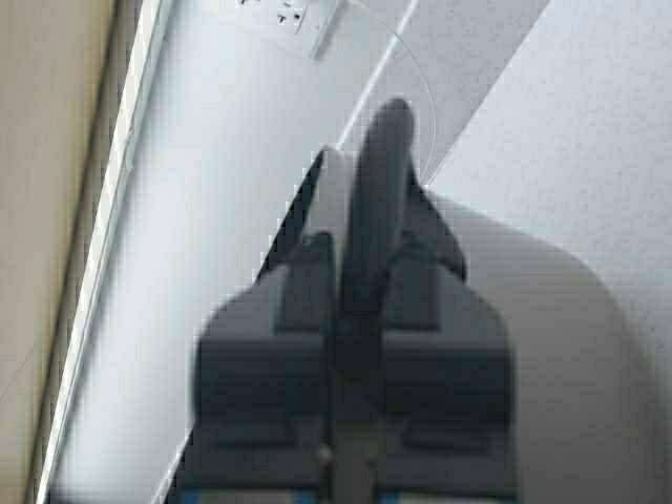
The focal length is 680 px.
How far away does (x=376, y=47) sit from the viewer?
0.707 m

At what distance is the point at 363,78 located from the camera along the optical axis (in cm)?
73.4

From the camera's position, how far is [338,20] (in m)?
0.695

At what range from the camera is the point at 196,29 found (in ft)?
2.363

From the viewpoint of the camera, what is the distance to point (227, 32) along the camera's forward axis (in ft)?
2.357

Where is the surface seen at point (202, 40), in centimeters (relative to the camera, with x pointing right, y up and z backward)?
(-17.6, 21.1, -72.8)

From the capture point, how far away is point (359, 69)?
2.384 feet

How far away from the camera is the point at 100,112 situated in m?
0.679

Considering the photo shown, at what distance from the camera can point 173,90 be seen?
773mm

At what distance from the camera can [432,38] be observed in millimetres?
682

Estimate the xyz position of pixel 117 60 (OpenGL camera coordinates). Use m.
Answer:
(-0.234, 0.166, -0.636)
